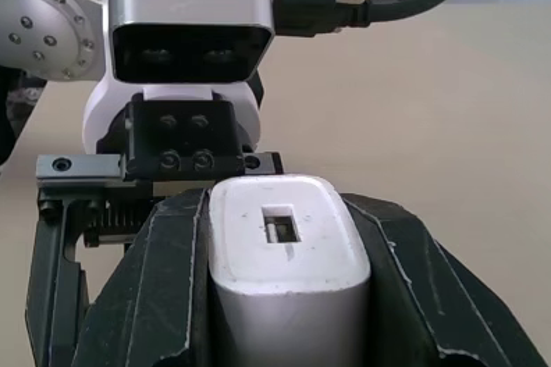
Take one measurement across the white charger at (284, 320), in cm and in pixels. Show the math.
True size ~ 1.9 cm
Edge pixels: (216, 320), (365, 320)
Size in pixels = 365 - 216 = 149 px
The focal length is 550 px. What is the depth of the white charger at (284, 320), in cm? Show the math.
Distance from the camera = focal length * true size / size in pixels = 550 * 1.9 / 149 = 7.0 cm
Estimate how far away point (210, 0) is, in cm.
13.2
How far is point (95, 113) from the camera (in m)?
0.188
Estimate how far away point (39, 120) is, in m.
0.414
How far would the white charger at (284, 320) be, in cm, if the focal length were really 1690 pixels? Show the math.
Distance from the camera = focal length * true size / size in pixels = 1690 * 1.9 / 149 = 21.6 cm
